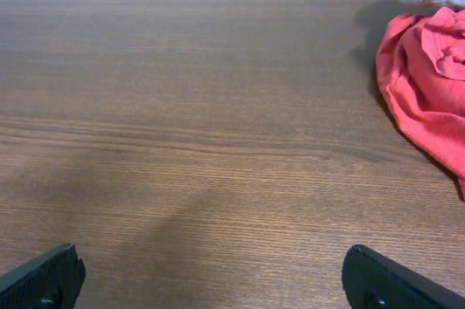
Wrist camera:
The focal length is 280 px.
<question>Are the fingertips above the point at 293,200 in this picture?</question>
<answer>no</answer>
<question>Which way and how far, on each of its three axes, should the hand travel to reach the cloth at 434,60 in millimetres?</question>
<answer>208 millimeters right, 44 millimeters up and 207 millimeters forward</answer>
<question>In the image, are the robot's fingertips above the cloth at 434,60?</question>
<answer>no</answer>
